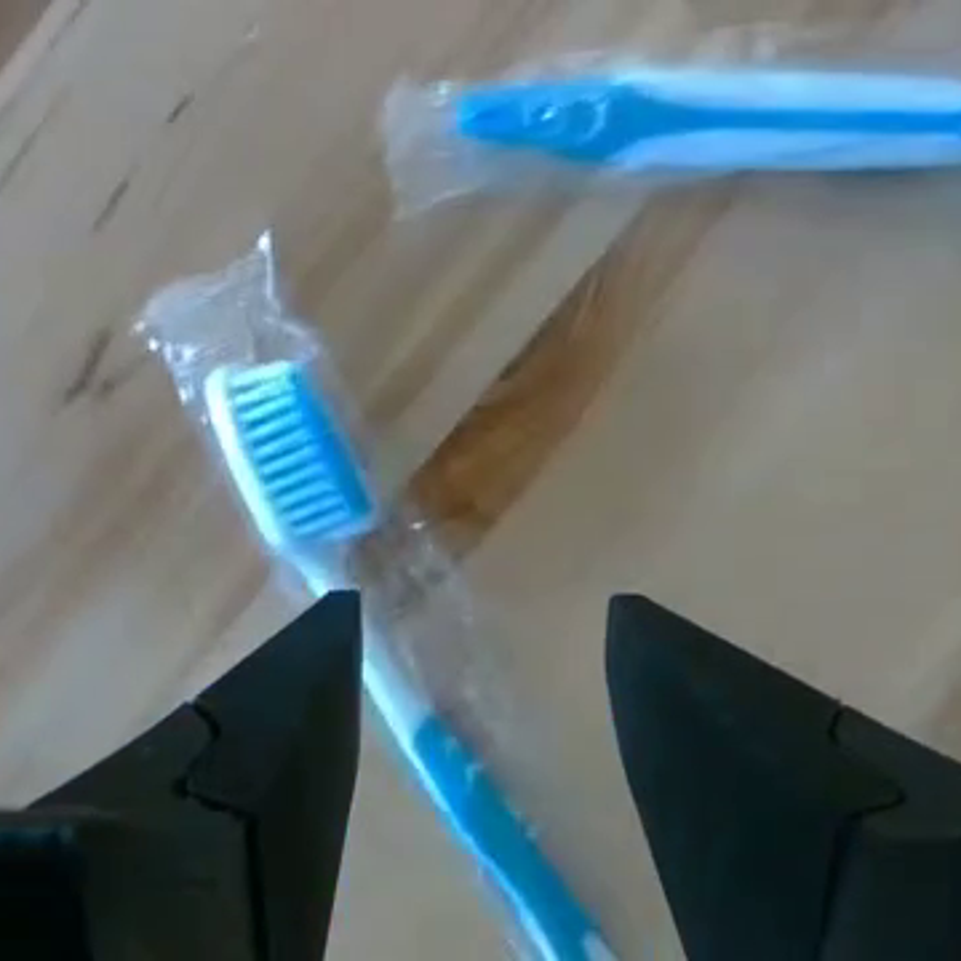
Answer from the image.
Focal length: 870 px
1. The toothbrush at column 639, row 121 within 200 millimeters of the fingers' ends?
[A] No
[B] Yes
B
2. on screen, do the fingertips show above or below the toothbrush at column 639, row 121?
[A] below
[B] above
A
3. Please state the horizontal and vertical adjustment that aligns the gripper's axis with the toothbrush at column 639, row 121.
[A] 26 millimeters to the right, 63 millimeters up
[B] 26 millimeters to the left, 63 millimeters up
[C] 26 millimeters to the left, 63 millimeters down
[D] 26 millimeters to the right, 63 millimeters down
A
